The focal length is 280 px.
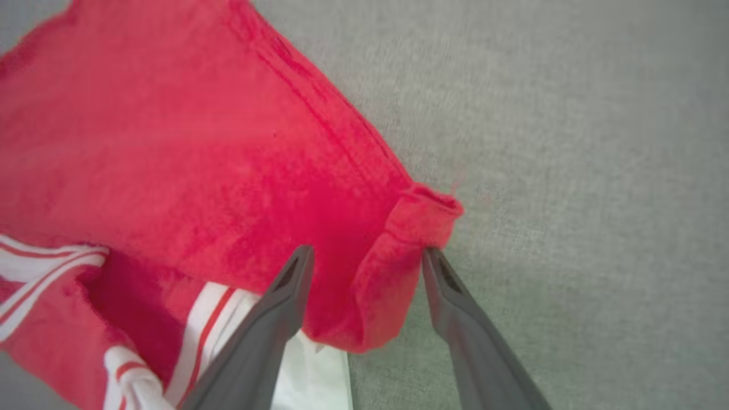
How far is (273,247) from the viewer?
0.143 metres

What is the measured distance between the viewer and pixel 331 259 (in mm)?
138

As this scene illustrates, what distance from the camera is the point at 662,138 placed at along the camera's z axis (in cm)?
14.5

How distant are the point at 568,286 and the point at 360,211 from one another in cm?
10.5

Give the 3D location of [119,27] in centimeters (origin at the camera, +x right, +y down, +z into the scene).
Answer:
(-17.1, -12.4, 18.7)

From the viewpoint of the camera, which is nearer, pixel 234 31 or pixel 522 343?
pixel 522 343

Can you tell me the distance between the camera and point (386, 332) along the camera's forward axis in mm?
123

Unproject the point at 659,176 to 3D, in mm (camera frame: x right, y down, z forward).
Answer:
(155, -14, 140)

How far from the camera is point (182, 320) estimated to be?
13.6 centimetres

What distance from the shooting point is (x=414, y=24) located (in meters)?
0.170

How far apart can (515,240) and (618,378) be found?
7.7 cm

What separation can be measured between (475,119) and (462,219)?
0.182 feet

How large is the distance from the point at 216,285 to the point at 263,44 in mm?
146

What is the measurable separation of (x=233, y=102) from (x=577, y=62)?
0.204 metres

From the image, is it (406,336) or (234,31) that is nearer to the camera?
(406,336)

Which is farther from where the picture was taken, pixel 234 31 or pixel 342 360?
pixel 234 31

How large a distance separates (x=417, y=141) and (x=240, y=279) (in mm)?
115

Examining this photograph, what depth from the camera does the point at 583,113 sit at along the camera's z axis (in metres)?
0.150

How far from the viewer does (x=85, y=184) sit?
158mm

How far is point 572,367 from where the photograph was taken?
123mm

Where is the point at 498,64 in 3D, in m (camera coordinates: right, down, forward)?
(0.078, -0.080, 0.159)
